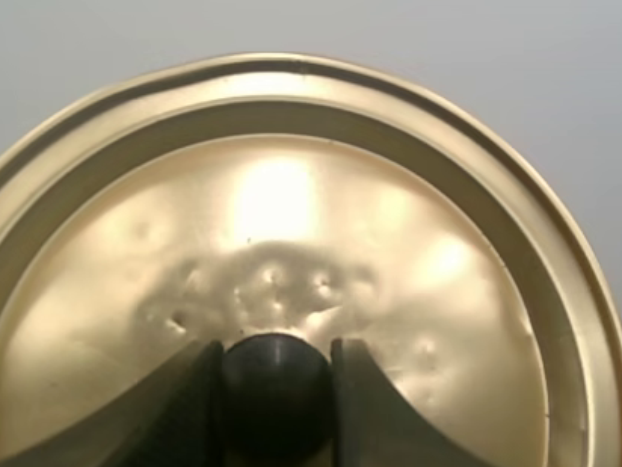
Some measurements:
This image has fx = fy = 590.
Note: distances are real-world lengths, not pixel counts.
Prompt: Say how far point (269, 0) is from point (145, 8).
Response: Approximately 5.0 centimeters.

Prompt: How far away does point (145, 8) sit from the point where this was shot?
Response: Approximately 23.6 centimeters.

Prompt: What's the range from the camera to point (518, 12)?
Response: Roughly 24.6 centimeters.

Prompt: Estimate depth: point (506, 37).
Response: Approximately 24.2 centimeters.

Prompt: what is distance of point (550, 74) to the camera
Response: Around 23.7 centimeters.

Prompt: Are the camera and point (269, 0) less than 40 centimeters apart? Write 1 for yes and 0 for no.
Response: 1

